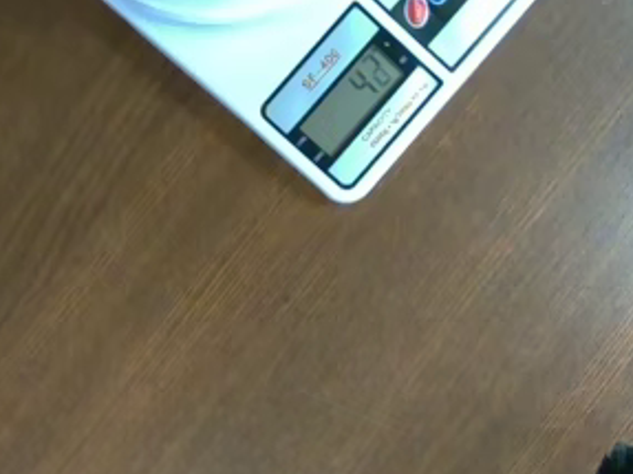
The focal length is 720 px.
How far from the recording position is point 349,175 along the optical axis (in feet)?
1.08

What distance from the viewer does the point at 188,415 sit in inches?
13.36

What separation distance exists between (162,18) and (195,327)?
0.472 ft

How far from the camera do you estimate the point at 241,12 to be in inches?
12.32

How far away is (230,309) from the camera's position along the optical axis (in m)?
0.34

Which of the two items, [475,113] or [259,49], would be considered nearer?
[259,49]

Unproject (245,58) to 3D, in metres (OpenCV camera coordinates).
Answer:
(-0.032, -0.081, 0.322)

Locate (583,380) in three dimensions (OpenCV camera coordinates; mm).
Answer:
(127, 68, 351)

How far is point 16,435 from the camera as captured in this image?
334 millimetres

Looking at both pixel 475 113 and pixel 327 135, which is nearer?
pixel 327 135

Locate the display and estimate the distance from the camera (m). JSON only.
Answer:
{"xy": [358, 91], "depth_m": 0.329}

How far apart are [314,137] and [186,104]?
0.219 ft

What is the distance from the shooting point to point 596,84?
0.35 metres

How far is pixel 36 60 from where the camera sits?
1.115ft

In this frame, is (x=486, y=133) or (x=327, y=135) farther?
(x=486, y=133)

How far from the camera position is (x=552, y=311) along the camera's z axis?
0.35m

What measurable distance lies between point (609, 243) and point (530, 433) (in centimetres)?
9.8

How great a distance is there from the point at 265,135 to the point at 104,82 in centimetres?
8.7
